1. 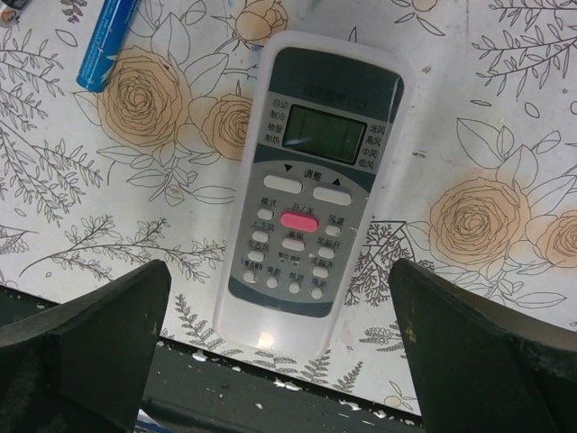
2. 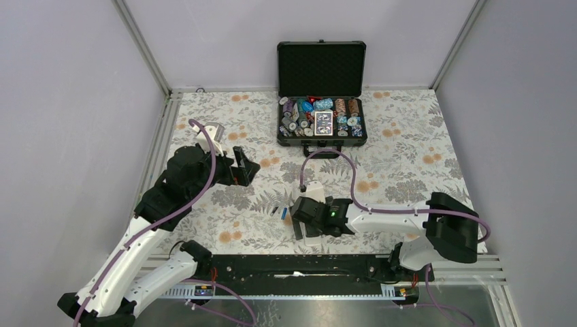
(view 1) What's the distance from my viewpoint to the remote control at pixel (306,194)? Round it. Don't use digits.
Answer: Fifteen centimetres.
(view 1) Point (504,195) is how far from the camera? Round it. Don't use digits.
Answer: Sixteen centimetres.
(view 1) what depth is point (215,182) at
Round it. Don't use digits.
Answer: Seventeen centimetres.
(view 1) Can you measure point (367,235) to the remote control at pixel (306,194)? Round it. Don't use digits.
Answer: Four centimetres.
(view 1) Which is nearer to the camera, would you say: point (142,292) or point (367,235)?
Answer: Point (142,292).
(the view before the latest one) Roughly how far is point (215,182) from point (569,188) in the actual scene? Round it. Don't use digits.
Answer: Fourteen centimetres.
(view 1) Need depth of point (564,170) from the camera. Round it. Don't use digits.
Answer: Fifteen centimetres.
